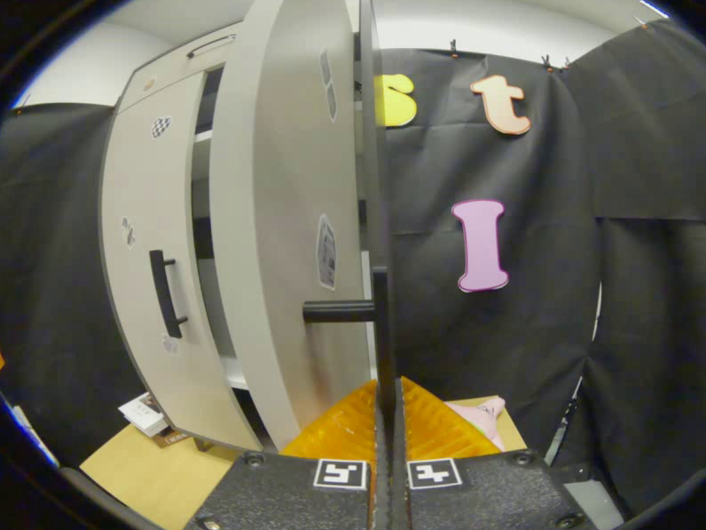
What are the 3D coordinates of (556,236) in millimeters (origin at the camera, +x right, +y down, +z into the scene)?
(678, -115, 773)

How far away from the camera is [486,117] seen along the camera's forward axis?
2.436 ft

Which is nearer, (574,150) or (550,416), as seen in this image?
(574,150)

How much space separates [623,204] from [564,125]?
1.307 ft

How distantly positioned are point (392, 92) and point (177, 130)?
69.8 centimetres

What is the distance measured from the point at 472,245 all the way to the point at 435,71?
0.714 meters

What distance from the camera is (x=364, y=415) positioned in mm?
100

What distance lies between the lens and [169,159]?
334mm

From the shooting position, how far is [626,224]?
58.0cm

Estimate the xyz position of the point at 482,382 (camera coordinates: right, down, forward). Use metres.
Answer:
(0.464, 0.490, 0.883)

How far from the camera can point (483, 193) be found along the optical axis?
2.564ft

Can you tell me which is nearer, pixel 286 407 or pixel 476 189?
pixel 286 407

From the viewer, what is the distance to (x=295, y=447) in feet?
0.257

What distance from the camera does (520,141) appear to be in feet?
2.434

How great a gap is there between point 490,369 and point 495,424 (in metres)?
0.389

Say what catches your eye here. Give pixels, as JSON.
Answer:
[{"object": "cabinet", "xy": [162, 78]}]

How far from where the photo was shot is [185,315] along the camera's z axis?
1.223 ft

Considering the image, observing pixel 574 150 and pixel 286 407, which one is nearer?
pixel 286 407
